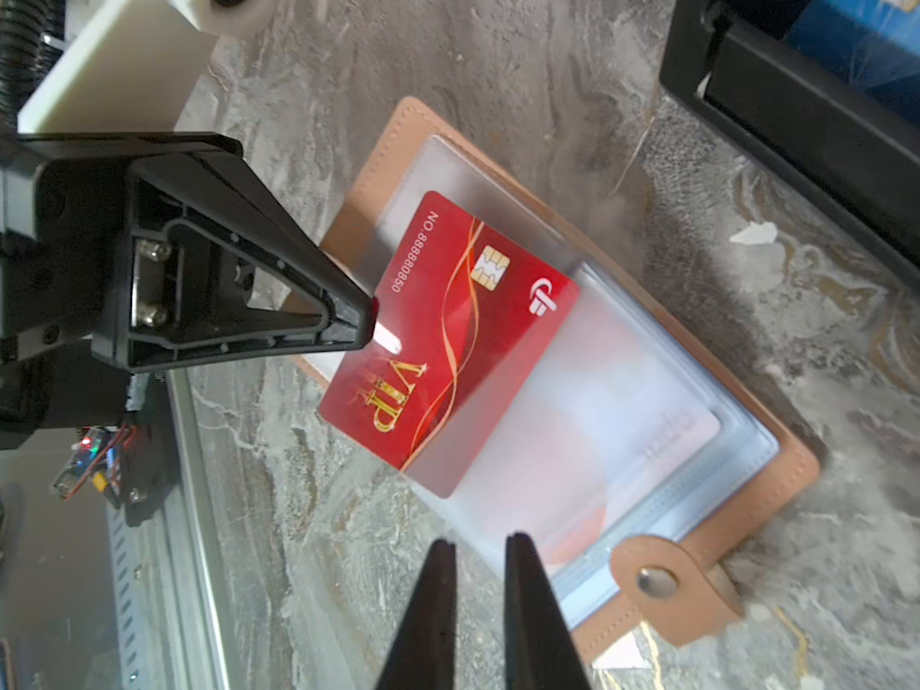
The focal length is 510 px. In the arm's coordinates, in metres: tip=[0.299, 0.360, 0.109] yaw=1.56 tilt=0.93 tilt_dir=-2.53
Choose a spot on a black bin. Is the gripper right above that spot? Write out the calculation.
Black bin: pixel (886, 205)
Where the gripper would land: (632, 502)
Error right in the image ≈ 0.071 m
Error up in the image ≈ 0.066 m
Image right, in the arm's axes = (cos(yaw), sin(yaw)) = (cos(1.56), sin(1.56)) = (0.011, 1.000)
Image up, in the arm's axes = (-sin(yaw), cos(yaw)) = (-1.000, 0.011)
Move = error right × image right + error up × image up = 0.071 × (0.011, 1.000) + 0.066 × (-1.000, 0.011) = (-0.065, 0.072) m
Goal = tip + move = (0.299, 0.360) + (-0.065, 0.072) = (0.234, 0.432) m
Length of the move = √((-0.065)² + 0.072²) = 0.097 m
Lined up (within 0.02 m)? 0.097 ≥ 0.02, so no
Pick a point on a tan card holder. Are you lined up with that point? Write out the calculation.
Tan card holder: pixel (791, 453)
Where the gripper would land: (632, 502)
Error right in the image ≈ 0.043 m
Error up in the image ≈ 0.014 m
Image right, in the arm's axes = (cos(yaw), sin(yaw)) = (cos(1.56), sin(1.56)) = (0.011, 1.000)
Image up, in the arm's axes = (-sin(yaw), cos(yaw)) = (-1.000, 0.011)
Move = error right × image right + error up × image up = 0.043 × (0.011, 1.000) + 0.014 × (-1.000, 0.011) = (-0.014, 0.043) m
Goal = tip + move = (0.299, 0.360) + (-0.014, 0.043) = (0.285, 0.403) m
Length of the move = √((-0.014)² + 0.043²) = 0.045 m
Lined up (within 0.02 m)? 0.045 ≥ 0.02, so no
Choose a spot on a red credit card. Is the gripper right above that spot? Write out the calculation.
Red credit card: pixel (450, 330)
Where the gripper would land: (632, 502)
Error right in the image ≈ -0.040 m
Error up in the image ≈ 0.049 m
Image right, in the arm's axes = (cos(yaw), sin(yaw)) = (cos(1.56), sin(1.56)) = (0.011, 1.000)
Image up, in the arm's axes = (-sin(yaw), cos(yaw)) = (-1.000, 0.011)
Move = error right × image right + error up × image up = -0.040 × (0.011, 1.000) + 0.049 × (-1.000, 0.011) = (-0.049, -0.039) m
Goal = tip + move = (0.299, 0.360) + (-0.049, -0.039) = (0.250, 0.321) m
Length of the move = √((-0.049)² + (-0.039)²) = 0.063 m
Lined up (within 0.02 m)? 0.063 ≥ 0.02, so no
